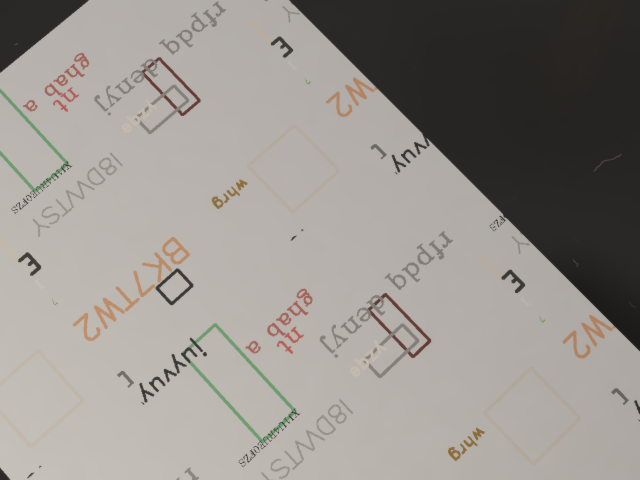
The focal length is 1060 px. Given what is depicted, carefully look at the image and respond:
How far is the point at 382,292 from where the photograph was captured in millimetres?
420

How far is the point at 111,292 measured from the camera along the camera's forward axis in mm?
418

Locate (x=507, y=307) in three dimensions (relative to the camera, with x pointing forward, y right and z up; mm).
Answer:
(419, 74, -27)

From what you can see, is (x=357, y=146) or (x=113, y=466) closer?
(x=113, y=466)

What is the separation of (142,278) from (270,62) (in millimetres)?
104

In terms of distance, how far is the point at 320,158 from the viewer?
0.432 m

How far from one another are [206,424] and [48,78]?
0.512 feet

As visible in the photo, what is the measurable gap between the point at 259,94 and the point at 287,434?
0.138 metres

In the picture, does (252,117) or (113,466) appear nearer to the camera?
(113,466)

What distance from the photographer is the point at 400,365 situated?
41.3 cm

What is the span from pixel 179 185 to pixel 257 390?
8.8 centimetres

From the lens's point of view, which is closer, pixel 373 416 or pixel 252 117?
pixel 373 416

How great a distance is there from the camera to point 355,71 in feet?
1.445

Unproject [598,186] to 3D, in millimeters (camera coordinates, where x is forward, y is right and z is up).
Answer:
(431, 113, 22)

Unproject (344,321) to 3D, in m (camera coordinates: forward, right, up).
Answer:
(0.417, 0.010, -0.032)

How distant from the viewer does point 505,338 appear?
0.416 m

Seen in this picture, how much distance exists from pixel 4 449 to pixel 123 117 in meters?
0.139

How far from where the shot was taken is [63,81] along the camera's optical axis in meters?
0.437

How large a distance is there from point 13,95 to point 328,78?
5.09 inches

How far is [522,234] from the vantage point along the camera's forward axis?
426 millimetres

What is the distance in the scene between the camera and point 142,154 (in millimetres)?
431
